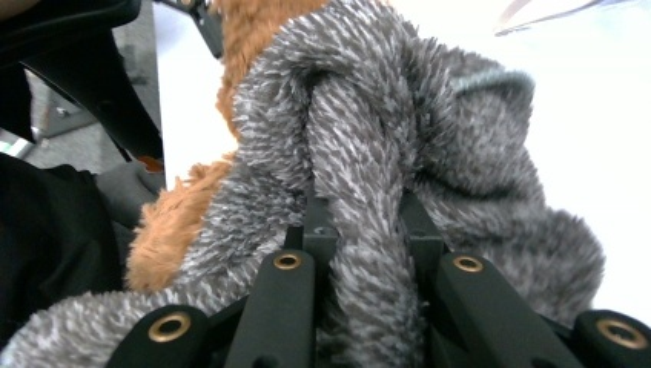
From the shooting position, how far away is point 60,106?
4.085ft

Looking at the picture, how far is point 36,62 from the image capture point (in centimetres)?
36.3

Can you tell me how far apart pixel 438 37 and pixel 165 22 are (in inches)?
10.69

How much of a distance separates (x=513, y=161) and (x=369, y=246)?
51 millimetres

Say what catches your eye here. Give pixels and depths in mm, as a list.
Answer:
- grey garment (361, 177): 80 mm

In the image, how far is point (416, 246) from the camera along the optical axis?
0.08 meters

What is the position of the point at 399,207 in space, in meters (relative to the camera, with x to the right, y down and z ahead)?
(0.020, 0.006, 0.088)

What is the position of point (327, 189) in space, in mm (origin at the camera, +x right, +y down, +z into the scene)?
(1, 1, 84)

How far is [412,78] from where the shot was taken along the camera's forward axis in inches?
3.36

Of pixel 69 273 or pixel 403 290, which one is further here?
pixel 69 273

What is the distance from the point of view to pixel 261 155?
94 mm

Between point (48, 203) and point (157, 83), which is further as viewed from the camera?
point (157, 83)

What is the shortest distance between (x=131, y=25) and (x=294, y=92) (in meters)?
1.66

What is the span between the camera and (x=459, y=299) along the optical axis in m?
0.06

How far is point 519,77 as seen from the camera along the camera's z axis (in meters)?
0.09

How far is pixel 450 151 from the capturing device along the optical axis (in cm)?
9.1

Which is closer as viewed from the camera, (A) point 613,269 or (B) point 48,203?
(A) point 613,269

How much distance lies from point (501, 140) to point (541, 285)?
4.0 centimetres
